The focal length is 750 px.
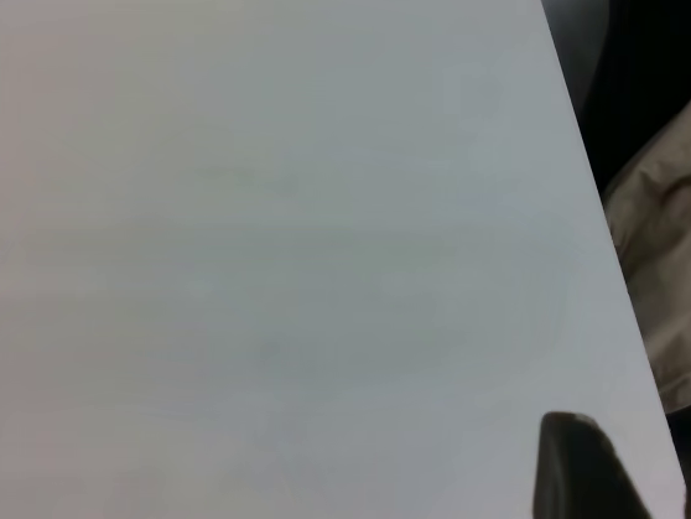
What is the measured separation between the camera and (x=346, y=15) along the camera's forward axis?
2.062 ft

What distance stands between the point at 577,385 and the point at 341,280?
0.168 meters

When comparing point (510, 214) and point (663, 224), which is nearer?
point (510, 214)

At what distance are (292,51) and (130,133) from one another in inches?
5.79

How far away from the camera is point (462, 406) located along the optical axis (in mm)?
473

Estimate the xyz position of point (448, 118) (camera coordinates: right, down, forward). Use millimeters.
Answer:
(81, -110, 587)

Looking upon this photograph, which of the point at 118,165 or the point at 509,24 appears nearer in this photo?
the point at 118,165

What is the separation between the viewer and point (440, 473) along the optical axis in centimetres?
45.0

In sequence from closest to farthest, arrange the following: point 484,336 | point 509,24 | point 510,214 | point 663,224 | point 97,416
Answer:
1. point 97,416
2. point 484,336
3. point 510,214
4. point 509,24
5. point 663,224

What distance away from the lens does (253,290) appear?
19.42 inches

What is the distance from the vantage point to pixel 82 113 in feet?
1.793

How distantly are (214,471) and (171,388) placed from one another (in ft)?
0.187

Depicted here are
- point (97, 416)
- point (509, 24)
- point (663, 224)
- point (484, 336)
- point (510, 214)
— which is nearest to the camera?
point (97, 416)

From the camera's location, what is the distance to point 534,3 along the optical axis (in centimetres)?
66.4

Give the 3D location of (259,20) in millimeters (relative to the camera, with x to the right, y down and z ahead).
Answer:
(-70, -194, 614)

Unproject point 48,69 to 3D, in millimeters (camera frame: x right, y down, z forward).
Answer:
(-219, -140, 562)

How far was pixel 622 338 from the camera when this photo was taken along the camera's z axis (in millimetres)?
514

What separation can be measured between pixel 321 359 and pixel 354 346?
0.024 m

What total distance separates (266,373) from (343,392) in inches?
1.93

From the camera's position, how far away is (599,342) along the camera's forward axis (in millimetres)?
509

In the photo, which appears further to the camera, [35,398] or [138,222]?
[138,222]

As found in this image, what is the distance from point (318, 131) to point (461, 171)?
4.36 inches

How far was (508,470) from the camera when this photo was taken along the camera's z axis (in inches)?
17.99
